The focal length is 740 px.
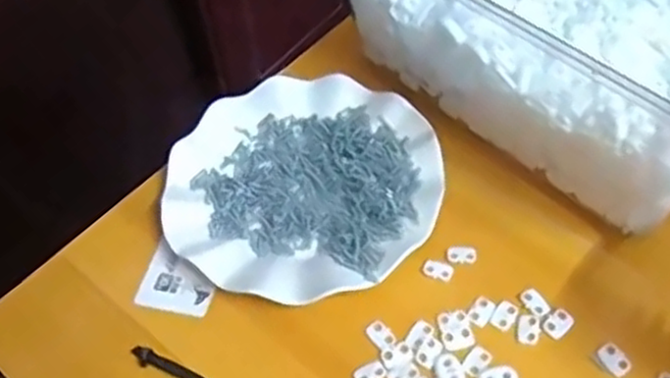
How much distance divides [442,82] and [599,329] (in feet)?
0.651

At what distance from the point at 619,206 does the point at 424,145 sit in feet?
0.437

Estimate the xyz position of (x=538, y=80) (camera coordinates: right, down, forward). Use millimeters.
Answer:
(126, -67, 455)

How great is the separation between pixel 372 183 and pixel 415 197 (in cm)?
3.2

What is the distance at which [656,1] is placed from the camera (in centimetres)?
52.4

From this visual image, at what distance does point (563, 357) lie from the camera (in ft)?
1.408

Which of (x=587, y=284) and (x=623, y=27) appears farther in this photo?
(x=623, y=27)

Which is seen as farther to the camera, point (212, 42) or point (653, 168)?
point (212, 42)

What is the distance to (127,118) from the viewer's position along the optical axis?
97.7 cm

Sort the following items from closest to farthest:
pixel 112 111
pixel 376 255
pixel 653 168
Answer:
pixel 653 168
pixel 376 255
pixel 112 111

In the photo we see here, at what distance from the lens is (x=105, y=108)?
95.1 cm

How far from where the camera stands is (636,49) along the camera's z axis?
19.52 inches

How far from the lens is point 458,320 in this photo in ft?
1.469

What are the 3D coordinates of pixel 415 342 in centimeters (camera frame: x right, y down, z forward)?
(4.8, 9.1, 44.1)

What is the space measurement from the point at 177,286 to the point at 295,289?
0.271 feet

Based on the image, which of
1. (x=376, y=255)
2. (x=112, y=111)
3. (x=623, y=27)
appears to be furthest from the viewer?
(x=112, y=111)

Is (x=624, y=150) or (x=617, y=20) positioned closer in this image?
(x=624, y=150)

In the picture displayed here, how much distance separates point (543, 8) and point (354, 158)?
17.3 centimetres

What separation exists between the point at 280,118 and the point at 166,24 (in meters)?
0.459

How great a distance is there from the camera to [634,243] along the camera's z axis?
47.4 centimetres

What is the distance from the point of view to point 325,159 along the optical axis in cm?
51.8

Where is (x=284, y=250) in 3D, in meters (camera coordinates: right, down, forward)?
(-0.033, 0.040, 0.484)

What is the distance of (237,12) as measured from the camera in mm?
985
